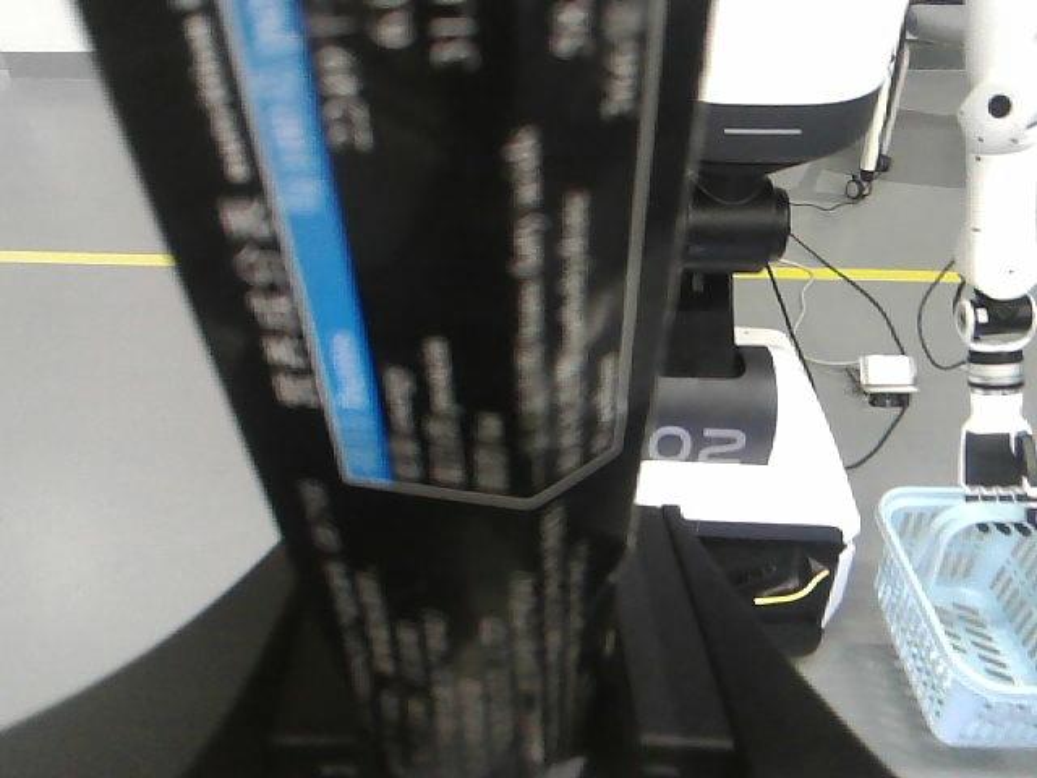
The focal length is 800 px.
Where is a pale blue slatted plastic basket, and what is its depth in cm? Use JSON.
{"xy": [956, 584], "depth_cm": 121.3}
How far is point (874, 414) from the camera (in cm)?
168.3
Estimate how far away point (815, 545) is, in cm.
110.1
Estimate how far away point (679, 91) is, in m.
0.051
